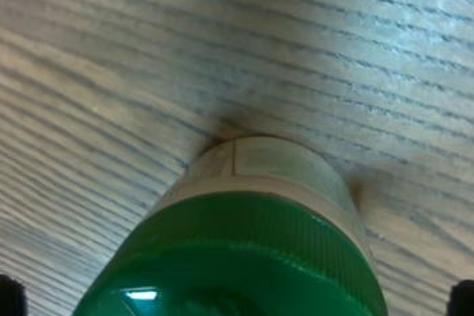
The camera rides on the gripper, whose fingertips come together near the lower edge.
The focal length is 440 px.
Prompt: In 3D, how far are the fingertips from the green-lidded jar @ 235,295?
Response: About 22 millimetres

